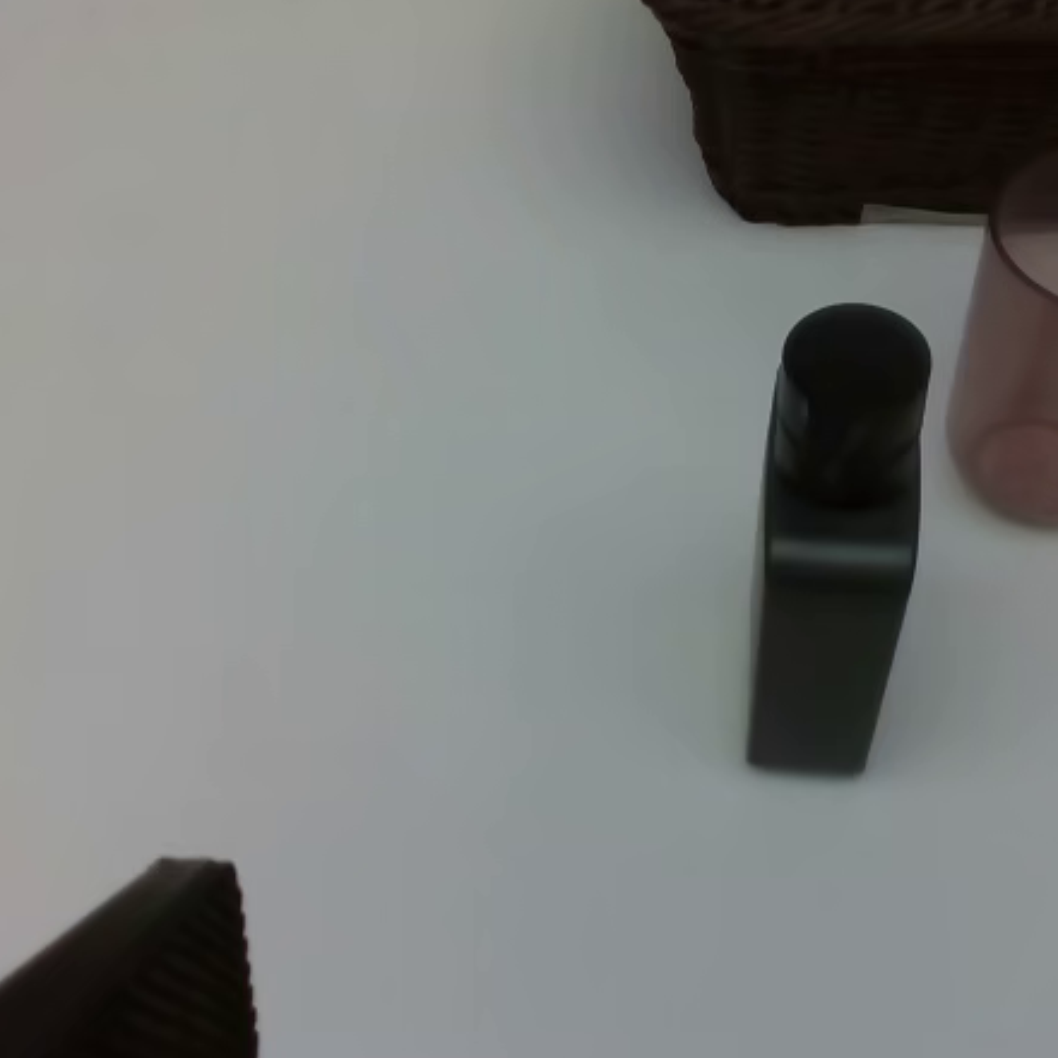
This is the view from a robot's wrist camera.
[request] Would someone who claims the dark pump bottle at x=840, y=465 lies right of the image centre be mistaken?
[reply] No.
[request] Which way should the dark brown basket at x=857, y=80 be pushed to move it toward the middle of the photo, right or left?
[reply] Left.
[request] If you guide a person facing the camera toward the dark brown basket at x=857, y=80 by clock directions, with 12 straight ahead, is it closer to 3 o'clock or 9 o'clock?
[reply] 9 o'clock.
